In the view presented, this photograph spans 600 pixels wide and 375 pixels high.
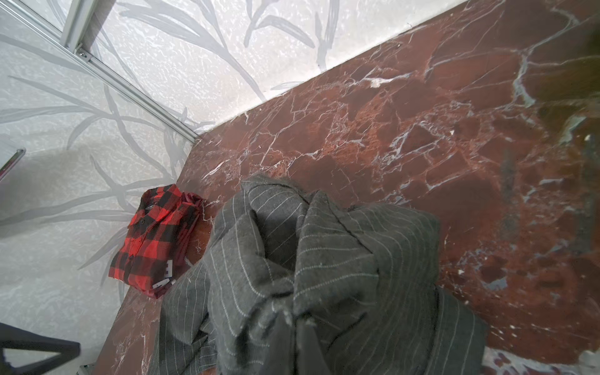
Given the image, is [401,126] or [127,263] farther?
[127,263]

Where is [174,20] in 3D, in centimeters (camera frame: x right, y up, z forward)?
(-27.9, 37.3, 50.0)

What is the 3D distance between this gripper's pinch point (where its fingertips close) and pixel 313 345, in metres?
0.029

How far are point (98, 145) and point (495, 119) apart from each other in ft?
3.004

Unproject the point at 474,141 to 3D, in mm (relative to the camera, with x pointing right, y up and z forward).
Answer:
(212, 52, 244)

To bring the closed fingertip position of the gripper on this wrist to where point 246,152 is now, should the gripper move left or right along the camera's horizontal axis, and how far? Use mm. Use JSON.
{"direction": "left", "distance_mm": 115}

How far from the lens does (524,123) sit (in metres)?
0.224

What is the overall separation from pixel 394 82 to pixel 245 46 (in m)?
0.368

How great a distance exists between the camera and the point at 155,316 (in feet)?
1.523

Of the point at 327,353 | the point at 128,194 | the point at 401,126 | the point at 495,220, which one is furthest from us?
the point at 128,194

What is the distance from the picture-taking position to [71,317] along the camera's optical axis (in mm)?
562

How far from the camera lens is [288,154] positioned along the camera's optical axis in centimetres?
43.5

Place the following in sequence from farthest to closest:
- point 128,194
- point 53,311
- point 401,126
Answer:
point 128,194
point 53,311
point 401,126

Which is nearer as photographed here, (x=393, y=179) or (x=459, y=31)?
(x=393, y=179)

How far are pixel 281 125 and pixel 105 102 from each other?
59.5 cm

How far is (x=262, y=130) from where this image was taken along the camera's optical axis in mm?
540

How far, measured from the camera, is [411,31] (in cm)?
38.1

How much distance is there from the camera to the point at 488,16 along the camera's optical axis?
0.997 ft

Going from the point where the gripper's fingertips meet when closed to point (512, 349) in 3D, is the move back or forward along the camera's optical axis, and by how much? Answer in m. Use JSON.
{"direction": "forward", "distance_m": 0.071}

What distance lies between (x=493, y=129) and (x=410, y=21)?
285 millimetres

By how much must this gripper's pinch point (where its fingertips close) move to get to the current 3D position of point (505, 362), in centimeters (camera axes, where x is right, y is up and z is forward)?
(16.8, -7.6, 7.0)

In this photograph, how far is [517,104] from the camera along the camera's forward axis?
235mm

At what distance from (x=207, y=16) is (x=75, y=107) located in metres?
0.474

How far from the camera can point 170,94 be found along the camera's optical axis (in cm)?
70.4

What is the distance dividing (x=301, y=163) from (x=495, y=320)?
0.311m

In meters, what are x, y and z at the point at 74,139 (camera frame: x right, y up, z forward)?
(-0.621, 0.133, 0.603)

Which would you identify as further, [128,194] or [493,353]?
[128,194]
